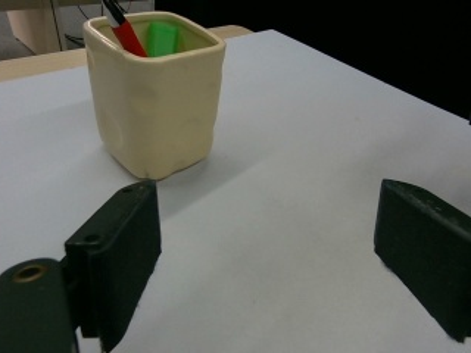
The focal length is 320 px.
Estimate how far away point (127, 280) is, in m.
0.073
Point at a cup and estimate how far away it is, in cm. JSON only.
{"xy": [155, 91], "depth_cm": 21.1}
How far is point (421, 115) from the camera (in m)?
0.460
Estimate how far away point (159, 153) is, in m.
0.247
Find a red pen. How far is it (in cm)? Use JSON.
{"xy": [119, 25], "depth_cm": 19.0}
